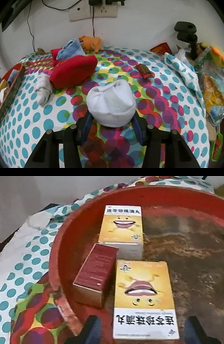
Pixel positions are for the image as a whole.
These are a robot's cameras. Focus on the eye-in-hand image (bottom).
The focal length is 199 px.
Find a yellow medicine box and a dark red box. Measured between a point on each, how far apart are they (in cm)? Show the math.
Yellow medicine box: at (143, 298), depth ≈ 16.3 cm
Dark red box: at (95, 278), depth ≈ 17.4 cm
Gap across the image ≈ 4.5 cm
Depth gap = 17.4 - 16.3 = 1.1 cm
Straight-line distance = √(gap across the image² + depth gap²) = √(4.5² + 1.1²) = 4.6 cm
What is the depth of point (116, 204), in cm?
29.3
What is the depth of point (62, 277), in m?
0.169
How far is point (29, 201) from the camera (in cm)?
66.0
